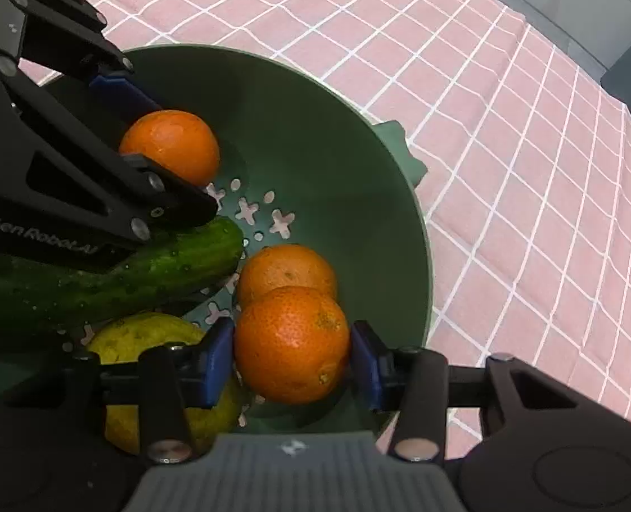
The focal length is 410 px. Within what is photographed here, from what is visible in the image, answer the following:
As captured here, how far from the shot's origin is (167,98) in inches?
7.47

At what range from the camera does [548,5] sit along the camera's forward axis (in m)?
1.174

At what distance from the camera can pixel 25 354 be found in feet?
0.472

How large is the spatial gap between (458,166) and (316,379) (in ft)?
0.692

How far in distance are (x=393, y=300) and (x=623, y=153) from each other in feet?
1.240

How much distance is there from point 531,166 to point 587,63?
1347 millimetres

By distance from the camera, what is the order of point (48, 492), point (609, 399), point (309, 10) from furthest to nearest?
1. point (309, 10)
2. point (609, 399)
3. point (48, 492)

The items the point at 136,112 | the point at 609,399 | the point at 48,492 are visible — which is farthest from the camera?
the point at 609,399

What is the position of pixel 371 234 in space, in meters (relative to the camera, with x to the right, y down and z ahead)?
(0.025, -0.009, 0.190)

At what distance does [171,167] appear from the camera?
155 mm

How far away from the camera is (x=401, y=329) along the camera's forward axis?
0.162 metres

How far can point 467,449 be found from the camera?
0.725ft

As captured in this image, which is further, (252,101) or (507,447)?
(252,101)

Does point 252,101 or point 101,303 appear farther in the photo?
point 252,101

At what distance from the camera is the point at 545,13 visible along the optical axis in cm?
120.4

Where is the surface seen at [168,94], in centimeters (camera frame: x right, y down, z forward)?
(-7.1, -7.8, 18.8)

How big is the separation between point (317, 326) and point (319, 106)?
102mm

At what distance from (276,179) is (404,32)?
21.4 centimetres

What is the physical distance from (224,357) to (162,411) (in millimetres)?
56

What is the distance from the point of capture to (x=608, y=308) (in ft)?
0.930

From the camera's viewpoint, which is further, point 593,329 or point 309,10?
point 309,10

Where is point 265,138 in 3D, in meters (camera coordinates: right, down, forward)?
(-0.025, -0.060, 0.210)

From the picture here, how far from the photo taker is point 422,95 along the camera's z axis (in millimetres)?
307
